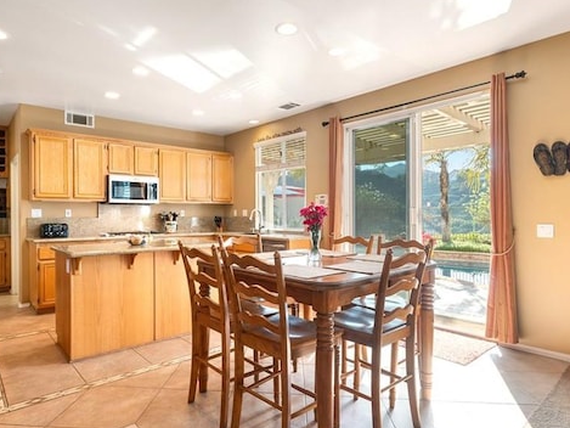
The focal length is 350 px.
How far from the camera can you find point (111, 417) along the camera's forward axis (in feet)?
6.77

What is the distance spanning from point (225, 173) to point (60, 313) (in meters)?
3.78

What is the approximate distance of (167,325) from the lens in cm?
338

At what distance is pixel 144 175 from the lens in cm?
532

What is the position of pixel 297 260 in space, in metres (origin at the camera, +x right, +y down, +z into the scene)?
(0.08, 0.33, 2.50)

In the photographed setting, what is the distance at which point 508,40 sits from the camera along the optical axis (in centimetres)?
319

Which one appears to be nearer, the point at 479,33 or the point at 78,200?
the point at 479,33

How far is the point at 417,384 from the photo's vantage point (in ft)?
8.80

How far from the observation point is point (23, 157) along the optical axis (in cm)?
450

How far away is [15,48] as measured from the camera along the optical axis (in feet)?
9.65

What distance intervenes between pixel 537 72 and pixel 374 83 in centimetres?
149

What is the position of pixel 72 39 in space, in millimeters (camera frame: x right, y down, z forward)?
(-1782, -1458, 2828)

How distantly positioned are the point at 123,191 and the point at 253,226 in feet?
6.97

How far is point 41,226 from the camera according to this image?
4.59m

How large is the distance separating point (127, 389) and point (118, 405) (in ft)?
0.67

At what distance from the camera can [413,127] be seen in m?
4.13

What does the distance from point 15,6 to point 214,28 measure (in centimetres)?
140

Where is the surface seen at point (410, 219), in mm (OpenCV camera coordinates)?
(1390, 61, 4096)

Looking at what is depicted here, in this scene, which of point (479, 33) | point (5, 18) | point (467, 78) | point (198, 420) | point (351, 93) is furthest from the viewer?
point (351, 93)

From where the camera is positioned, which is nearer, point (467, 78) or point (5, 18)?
point (5, 18)

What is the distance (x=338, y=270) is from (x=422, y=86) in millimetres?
2785

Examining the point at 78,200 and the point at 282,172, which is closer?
the point at 78,200

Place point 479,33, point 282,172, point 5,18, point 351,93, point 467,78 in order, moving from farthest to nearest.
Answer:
point 282,172, point 351,93, point 467,78, point 479,33, point 5,18
